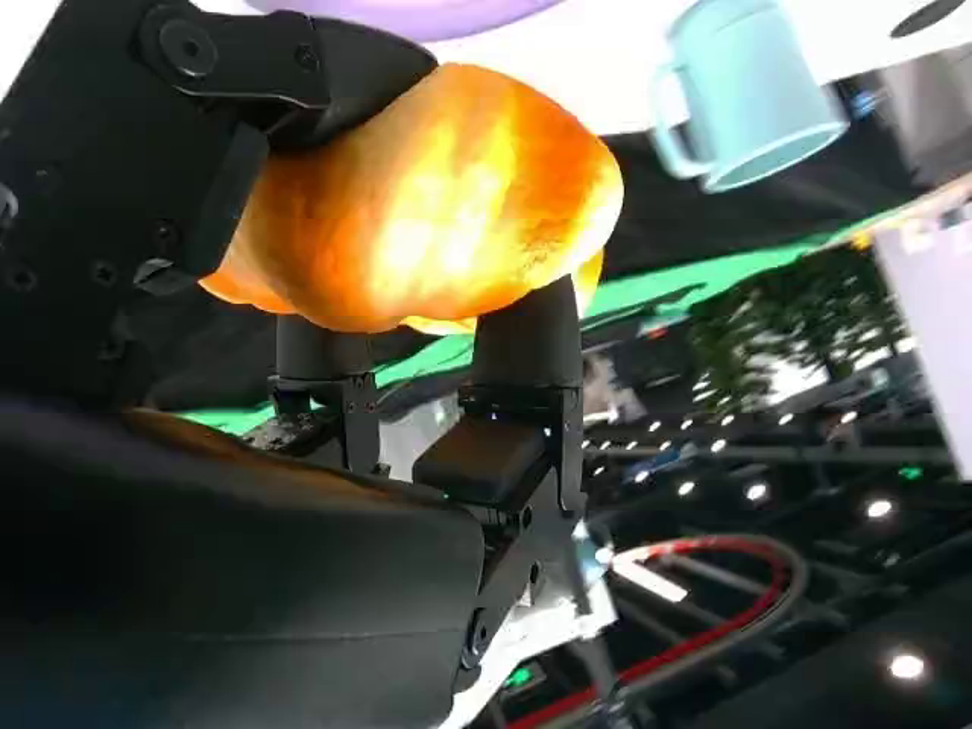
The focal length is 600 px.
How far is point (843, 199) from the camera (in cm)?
91.2
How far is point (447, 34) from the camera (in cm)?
24.0
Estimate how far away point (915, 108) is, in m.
1.573
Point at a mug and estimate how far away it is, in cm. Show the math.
Position in the image: (744, 91)
Edges: (654, 133), (801, 51)
Size in the image = √((801 − 654)² + (133 − 51)²) = 168 px
Real size ≈ 8.7 cm
Distance from the camera = focal length × real size / size in the image = 600 × 8.7 / 168 = 31.1 cm
